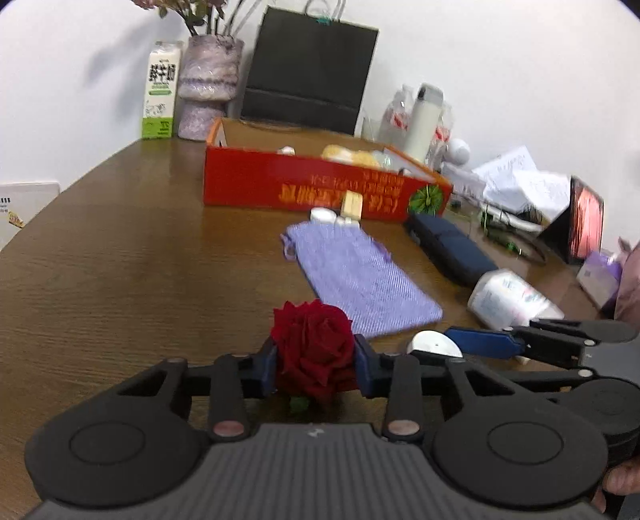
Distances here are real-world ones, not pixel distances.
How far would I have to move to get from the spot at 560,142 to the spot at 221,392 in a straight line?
1286 millimeters
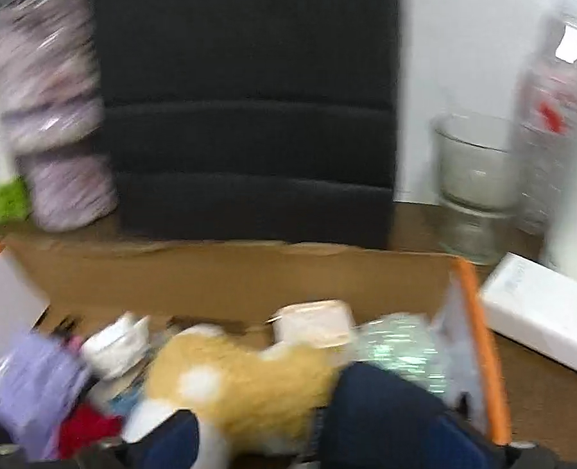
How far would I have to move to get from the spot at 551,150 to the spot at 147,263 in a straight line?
328 millimeters
